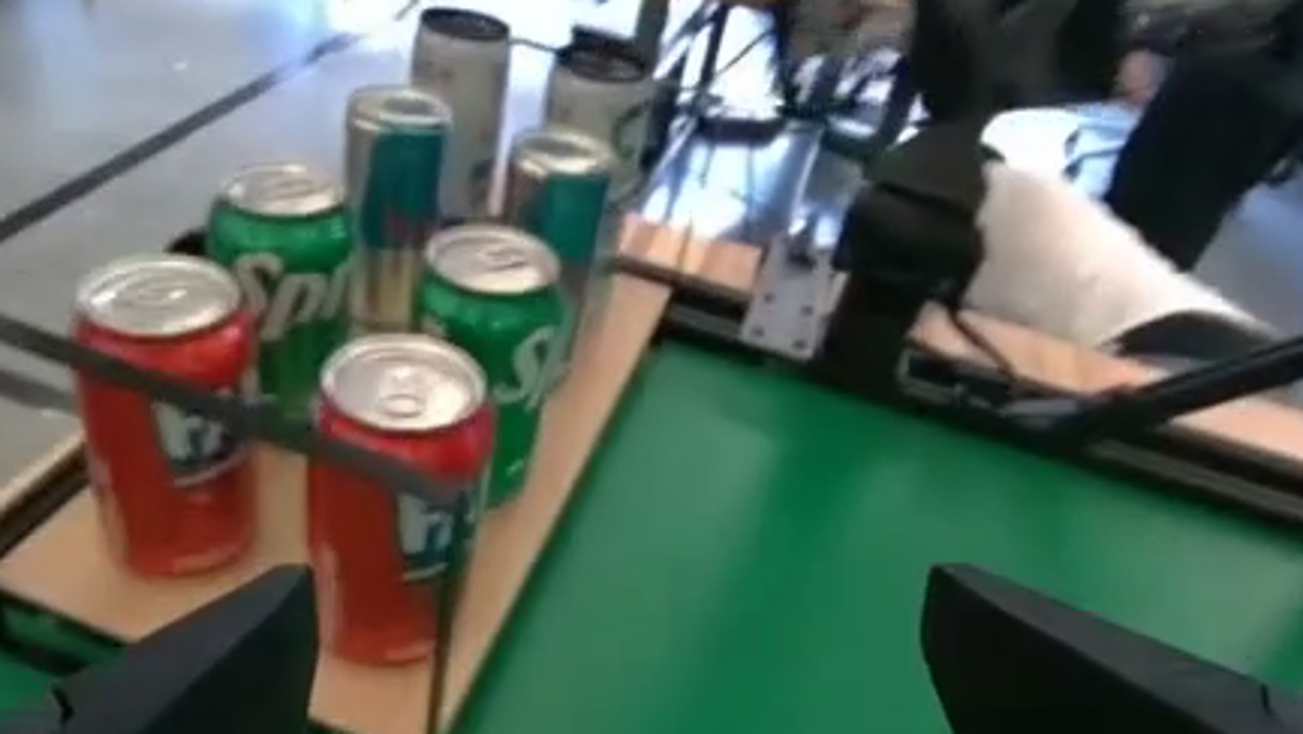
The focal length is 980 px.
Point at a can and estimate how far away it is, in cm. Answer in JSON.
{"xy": [407, 398], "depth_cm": 33.4}
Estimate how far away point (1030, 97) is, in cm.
40.3
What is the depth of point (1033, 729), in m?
0.087
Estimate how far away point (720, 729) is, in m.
0.460
